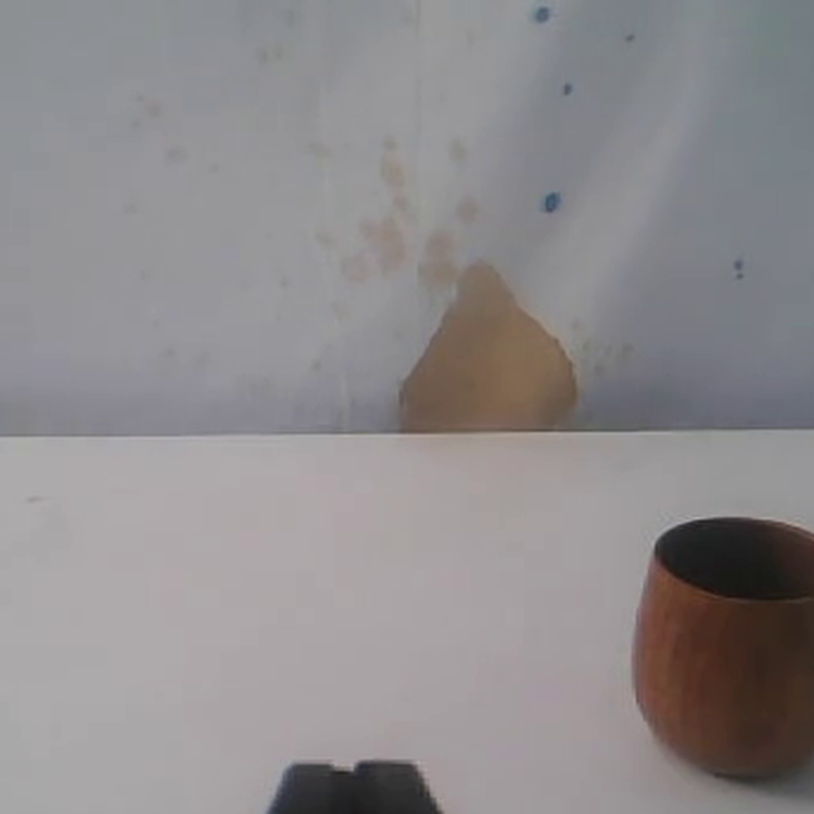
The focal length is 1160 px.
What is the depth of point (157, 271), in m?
0.680
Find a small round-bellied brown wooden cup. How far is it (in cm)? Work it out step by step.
Pixel: (743, 622)
Endpoints: (742, 518), (742, 777)
Span in the image = 777 - 518 = 259 px
Physical span ≈ 9.2 cm
Depth = focal length × physical span / span in the image = 1160 × 9.2 / 259 = 41.2 cm
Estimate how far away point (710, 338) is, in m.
0.673
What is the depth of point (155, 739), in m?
0.450
